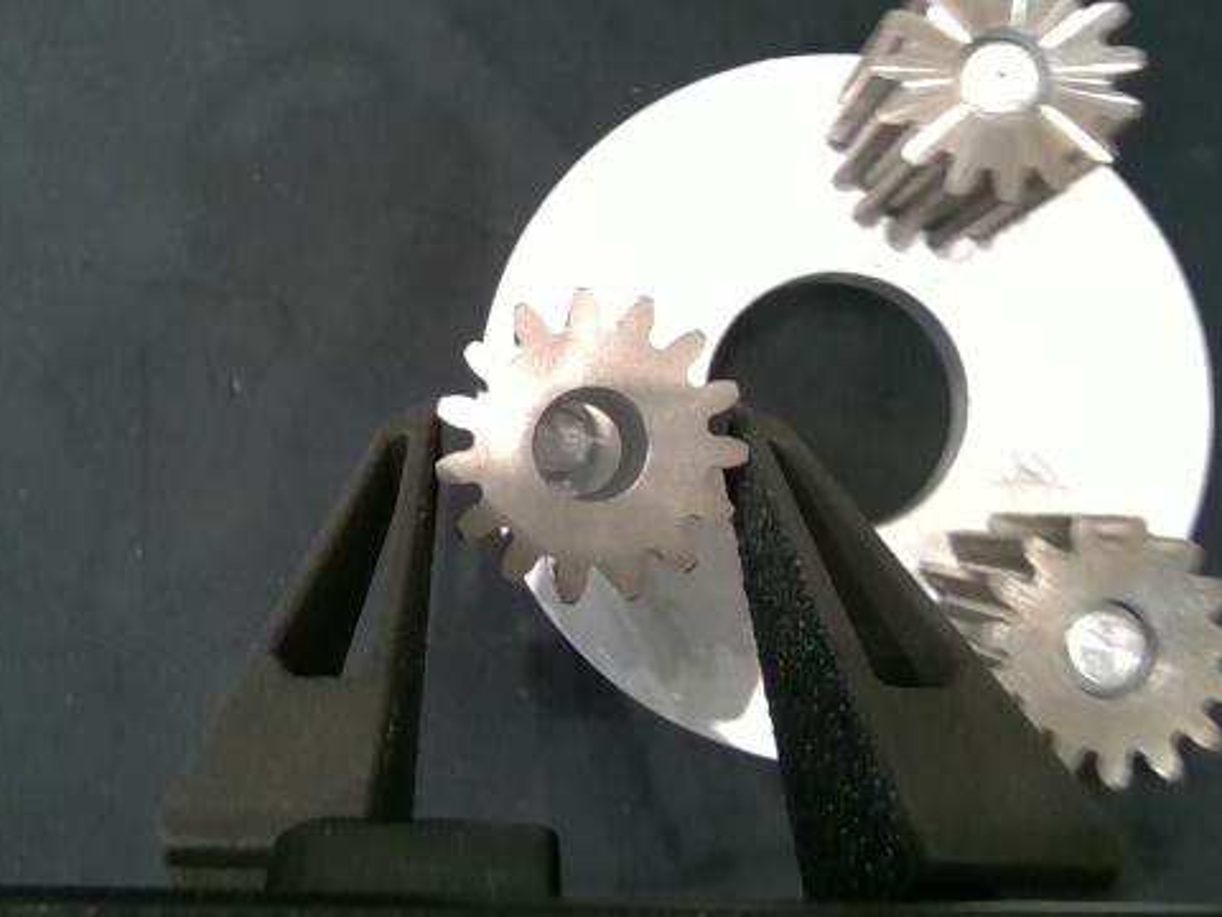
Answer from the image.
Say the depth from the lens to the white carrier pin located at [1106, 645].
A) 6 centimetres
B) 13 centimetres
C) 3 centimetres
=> B
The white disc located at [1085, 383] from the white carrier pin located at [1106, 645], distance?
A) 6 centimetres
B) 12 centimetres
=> A
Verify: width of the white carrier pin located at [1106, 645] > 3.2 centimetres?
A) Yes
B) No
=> B
